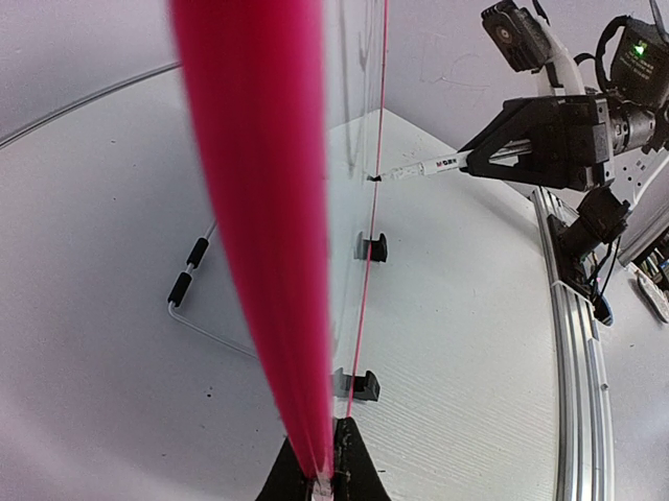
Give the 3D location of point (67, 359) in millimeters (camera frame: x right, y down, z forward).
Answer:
(-181, 81, 196)

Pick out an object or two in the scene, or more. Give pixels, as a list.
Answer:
- wire stand [181, 289]

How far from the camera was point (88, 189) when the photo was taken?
0.296m

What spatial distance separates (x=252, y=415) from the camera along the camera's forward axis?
0.224 meters

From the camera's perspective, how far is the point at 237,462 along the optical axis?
0.650 feet

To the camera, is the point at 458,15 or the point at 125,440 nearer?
the point at 125,440

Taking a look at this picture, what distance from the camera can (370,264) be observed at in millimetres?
362

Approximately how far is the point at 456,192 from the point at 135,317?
484mm

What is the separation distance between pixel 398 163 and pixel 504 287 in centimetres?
24.5

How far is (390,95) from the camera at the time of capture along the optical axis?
2.271ft

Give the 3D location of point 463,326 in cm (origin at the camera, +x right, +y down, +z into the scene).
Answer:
(14.6, 8.7, 35.0)

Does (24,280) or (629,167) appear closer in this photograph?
(24,280)

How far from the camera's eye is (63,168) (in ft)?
0.986

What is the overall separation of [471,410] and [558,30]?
0.668 meters

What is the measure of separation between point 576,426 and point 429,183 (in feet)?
1.305

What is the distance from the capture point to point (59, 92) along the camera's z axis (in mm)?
366

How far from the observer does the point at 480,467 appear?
24.5cm

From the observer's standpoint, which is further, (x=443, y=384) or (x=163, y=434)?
(x=443, y=384)
